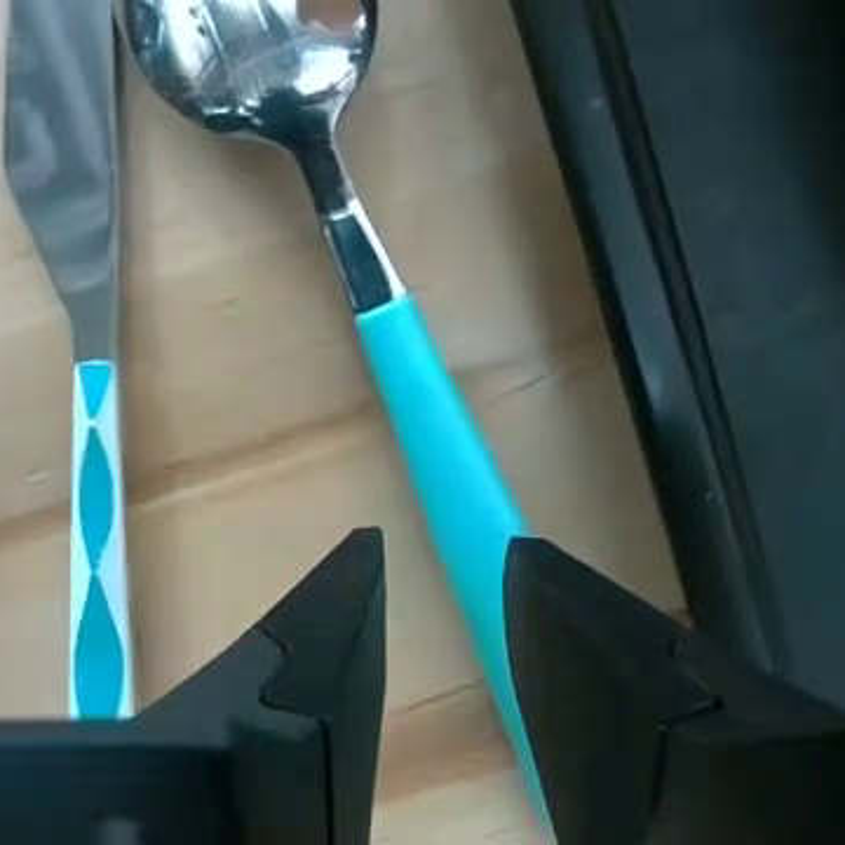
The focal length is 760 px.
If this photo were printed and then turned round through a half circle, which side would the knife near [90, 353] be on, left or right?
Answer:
Right.
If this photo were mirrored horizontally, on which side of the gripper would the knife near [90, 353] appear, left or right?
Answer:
Right.
